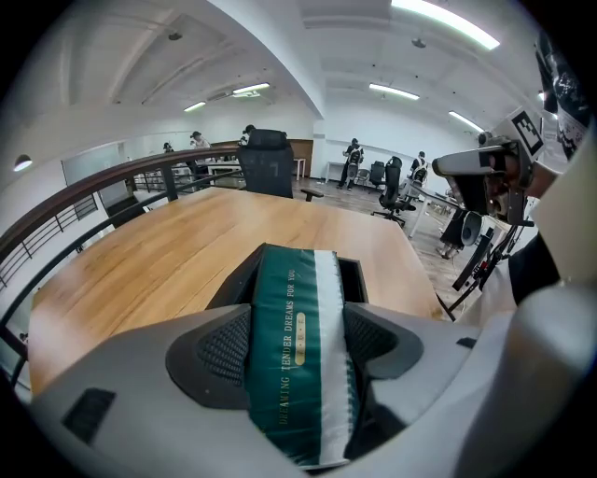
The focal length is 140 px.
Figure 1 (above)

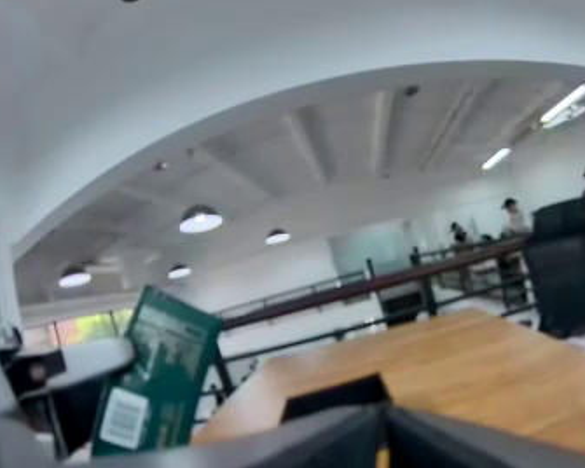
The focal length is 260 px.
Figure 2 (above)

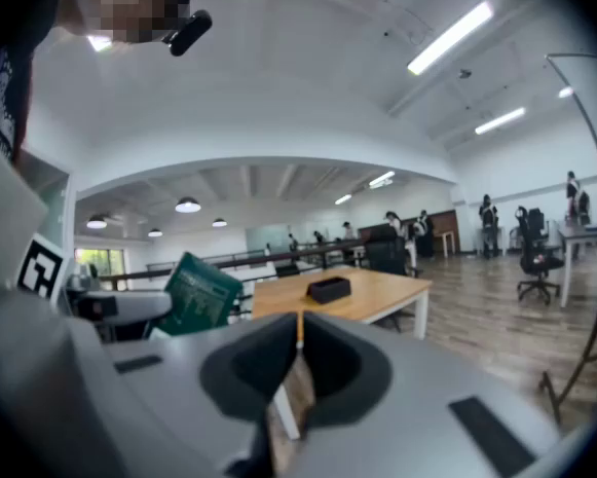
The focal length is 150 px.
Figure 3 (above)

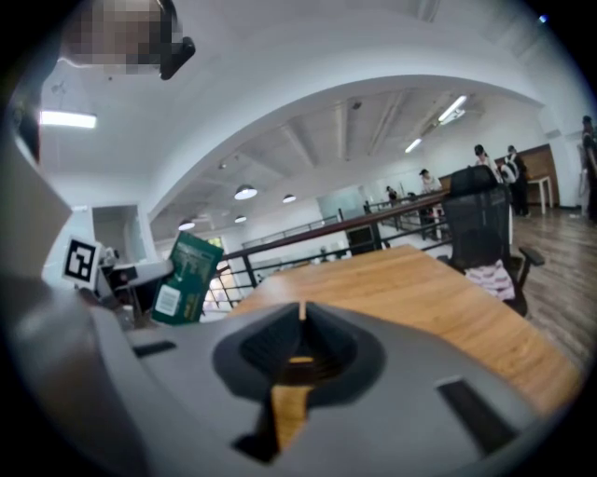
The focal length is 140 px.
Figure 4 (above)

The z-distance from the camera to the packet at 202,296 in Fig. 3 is seven inches.
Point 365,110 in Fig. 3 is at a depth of eighty-seven inches.
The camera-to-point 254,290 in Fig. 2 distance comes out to two hundred sixty-six inches.
